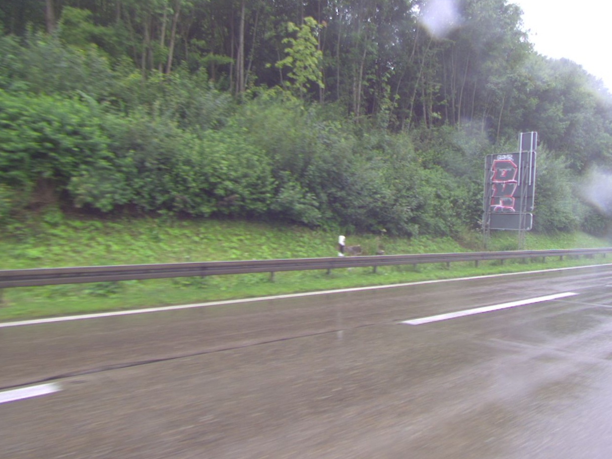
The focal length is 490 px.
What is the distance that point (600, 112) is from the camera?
5013cm

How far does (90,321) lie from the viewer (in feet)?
29.6

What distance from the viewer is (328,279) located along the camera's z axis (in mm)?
13474

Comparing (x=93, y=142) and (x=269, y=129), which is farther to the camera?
(x=269, y=129)

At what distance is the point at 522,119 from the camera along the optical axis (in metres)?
43.7

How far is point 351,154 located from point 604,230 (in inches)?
1031

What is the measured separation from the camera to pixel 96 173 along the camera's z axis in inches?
555

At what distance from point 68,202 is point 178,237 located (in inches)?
128

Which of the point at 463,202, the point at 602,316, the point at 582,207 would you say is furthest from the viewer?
the point at 582,207

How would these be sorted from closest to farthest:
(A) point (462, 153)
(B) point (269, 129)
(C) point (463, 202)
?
1. (B) point (269, 129)
2. (C) point (463, 202)
3. (A) point (462, 153)

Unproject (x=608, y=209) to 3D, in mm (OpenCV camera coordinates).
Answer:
(23347, -1525, 38199)

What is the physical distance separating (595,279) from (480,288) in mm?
5909

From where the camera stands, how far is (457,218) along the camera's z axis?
2591cm

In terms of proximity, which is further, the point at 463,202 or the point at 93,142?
the point at 463,202

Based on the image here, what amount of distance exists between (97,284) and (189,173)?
657 centimetres

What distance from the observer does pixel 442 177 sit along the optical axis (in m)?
26.7

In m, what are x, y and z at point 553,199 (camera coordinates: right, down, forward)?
(17.20, -2.00, 34.49)

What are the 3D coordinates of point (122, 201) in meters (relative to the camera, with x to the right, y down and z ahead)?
(-5.35, -0.80, 14.34)

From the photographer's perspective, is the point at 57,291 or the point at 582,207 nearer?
the point at 57,291

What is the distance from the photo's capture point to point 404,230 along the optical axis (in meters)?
22.7

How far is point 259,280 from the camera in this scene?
1225 centimetres

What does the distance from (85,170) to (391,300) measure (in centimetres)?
924

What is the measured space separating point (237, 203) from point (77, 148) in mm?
5359
